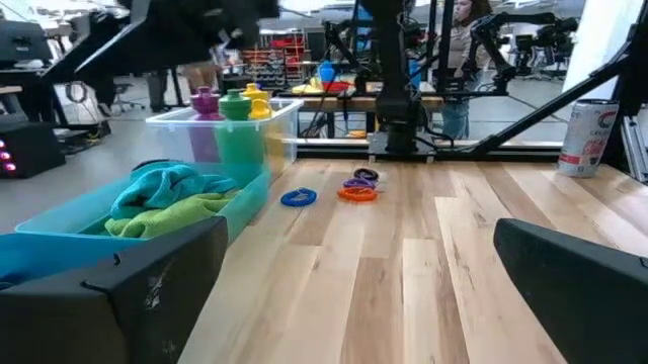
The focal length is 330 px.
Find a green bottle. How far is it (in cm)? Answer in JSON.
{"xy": [239, 135], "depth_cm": 57.8}
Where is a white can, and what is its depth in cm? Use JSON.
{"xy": [594, 111], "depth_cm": 60.9}
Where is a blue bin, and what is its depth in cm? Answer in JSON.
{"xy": [75, 218], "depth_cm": 44.1}
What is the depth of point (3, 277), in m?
0.362
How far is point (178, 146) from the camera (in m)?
0.620
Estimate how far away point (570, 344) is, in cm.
7.3
